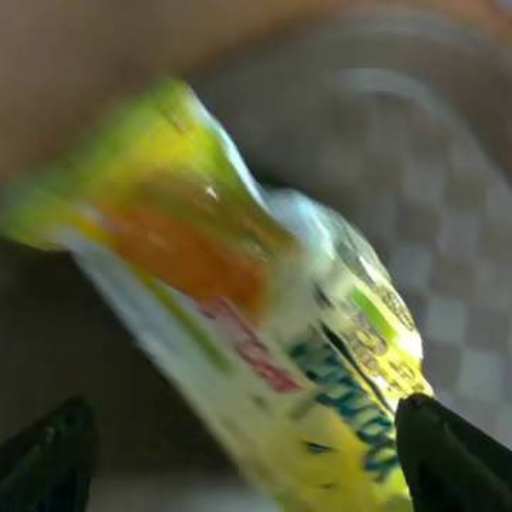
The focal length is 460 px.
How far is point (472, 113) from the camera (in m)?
0.13
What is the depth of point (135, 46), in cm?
13.5
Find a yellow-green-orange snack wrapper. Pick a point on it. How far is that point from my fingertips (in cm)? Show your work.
Where the fingertips would meet: at (237, 419), depth ~ 9.5 cm
Yellow-green-orange snack wrapper: at (241, 278), depth ~ 10.1 cm
Ahead = object depth - fingertip depth = 10.1 - 9.5 = 0.6 cm
Right of the fingertips ~ 0.1 cm
Down from the fingertips ~ -2.9 cm
Total distance = sqrt(ahead**2 + right**2 + down**2) = sqrt(0.6**2 + 0.1**2 + (-2.9)**2) = 3.0 cm
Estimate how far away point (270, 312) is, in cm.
10.2
